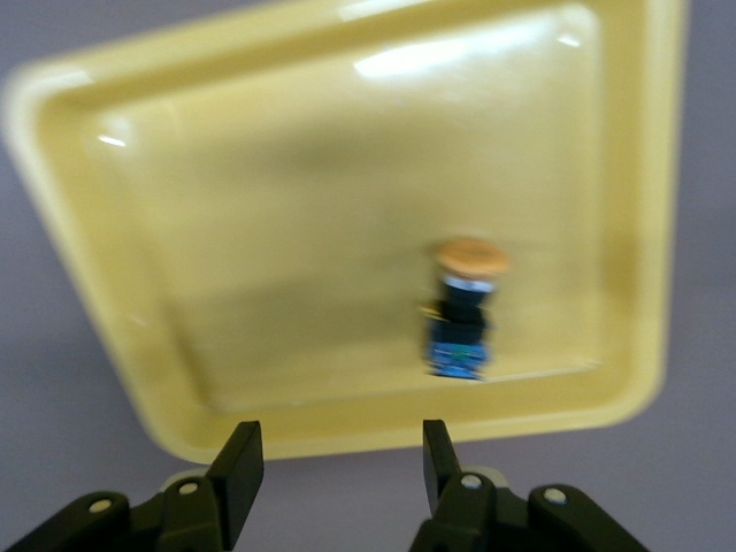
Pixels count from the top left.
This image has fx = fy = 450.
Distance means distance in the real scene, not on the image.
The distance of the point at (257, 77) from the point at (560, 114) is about 164 mm.
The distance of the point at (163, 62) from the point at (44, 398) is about 276 mm.
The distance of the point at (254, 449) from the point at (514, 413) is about 193 mm.
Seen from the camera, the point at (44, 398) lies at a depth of 340 mm.
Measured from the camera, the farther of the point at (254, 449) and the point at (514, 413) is the point at (514, 413).
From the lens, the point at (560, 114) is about 236 mm away.
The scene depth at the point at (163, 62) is 224 mm.
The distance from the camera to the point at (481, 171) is 251 mm.
